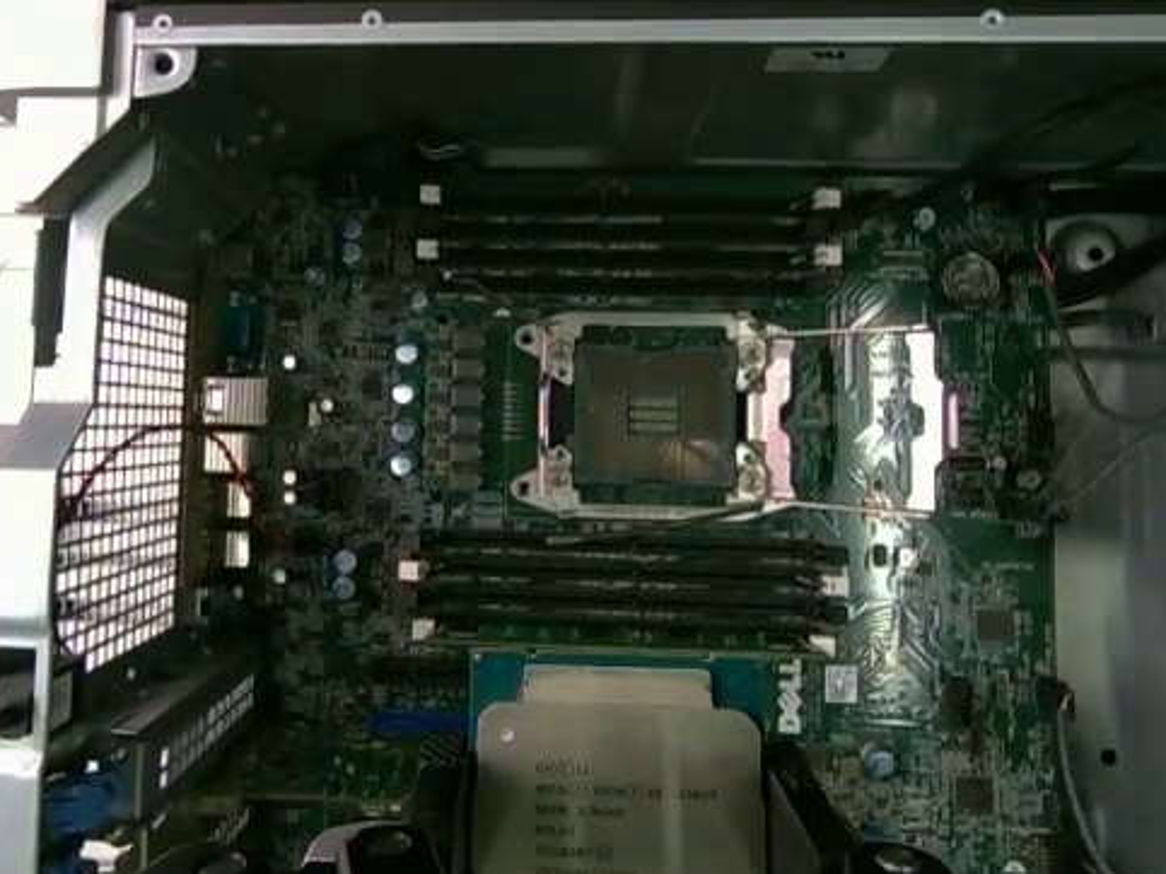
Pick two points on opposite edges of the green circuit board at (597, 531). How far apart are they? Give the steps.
True size: about 28.4 cm
Edge pixels: (263, 527), (1048, 538)
Size in pixels = sqrt((1048 - 263)^2 + (538 - 527)^2) = 785 px
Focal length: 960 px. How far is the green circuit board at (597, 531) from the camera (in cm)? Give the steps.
Depth = focal length * true size / size in pixels = 960 * 28.4 / 785 = 34.7 cm
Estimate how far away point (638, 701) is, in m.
0.136
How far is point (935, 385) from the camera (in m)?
0.297
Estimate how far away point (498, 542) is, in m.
0.348
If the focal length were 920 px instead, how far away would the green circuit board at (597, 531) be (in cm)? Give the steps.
Depth = focal length * true size / size in pixels = 920 * 28.4 / 785 = 33.3 cm
